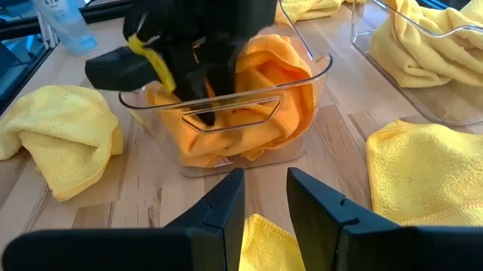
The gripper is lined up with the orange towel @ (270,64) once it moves 14 millimeters to the right and 39 millimeters up.
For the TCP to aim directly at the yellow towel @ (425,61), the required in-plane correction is 199 millimeters to the right and 39 millimeters up.
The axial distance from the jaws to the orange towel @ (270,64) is 138 millimeters.
